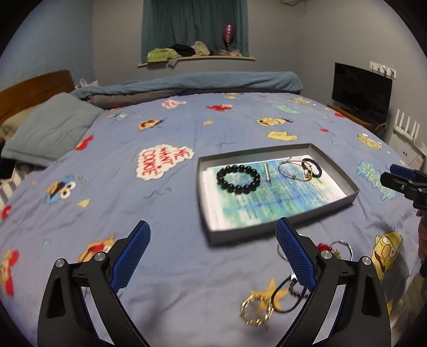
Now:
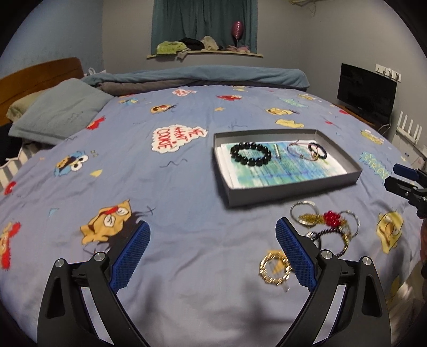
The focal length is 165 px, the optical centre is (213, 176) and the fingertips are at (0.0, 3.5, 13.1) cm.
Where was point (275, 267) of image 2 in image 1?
[257, 308]
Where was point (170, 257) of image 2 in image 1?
[153, 299]
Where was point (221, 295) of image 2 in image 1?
[203, 334]
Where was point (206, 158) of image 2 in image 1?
[191, 186]
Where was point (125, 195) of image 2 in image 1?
[110, 229]
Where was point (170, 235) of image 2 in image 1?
[154, 277]
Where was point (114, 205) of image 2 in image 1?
[101, 240]
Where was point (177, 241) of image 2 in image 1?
[160, 284]
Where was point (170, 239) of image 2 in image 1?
[153, 281]
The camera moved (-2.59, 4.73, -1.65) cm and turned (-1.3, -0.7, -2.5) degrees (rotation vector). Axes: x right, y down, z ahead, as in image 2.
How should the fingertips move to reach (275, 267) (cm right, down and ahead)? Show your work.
In image 1: (257, 308)
Lens distortion: too large to triangulate
Depth: about 16.3 cm
Right of the camera: about 7.4 cm
Down from the camera: about 10.7 cm
Offset = (right, down, depth) - fingertips = (7.4, 10.7, 16.3) - (0.0, 3.5, 13.1) = (7.4, 7.2, 3.2) cm
If I closed now, would that point be between the fingertips? no
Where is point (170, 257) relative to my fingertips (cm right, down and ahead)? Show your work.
In image 1: (153, 299)
Lens distortion: too large to triangulate
Depth: about 16.9 cm
Right of the camera: about -4.9 cm
Down from the camera: about 9.4 cm
Offset = (right, down, depth) - fingertips = (-4.9, 9.4, 16.9) - (0.0, 3.5, 13.1) = (-4.9, 5.9, 3.8) cm
If I closed now, would that point be between the fingertips? no
